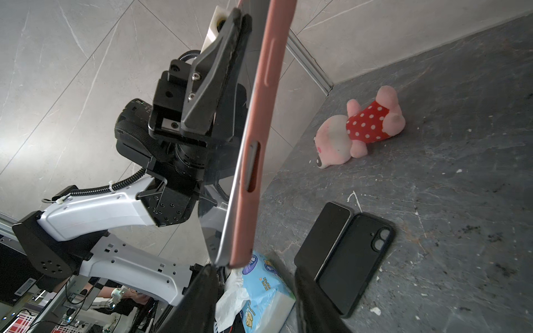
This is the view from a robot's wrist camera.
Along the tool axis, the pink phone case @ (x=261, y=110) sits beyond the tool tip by 19 millimetres.
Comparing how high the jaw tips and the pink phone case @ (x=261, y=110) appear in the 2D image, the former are lower.
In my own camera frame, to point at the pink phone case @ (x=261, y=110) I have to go up.
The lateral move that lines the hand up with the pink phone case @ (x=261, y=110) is 1 millimetre right.
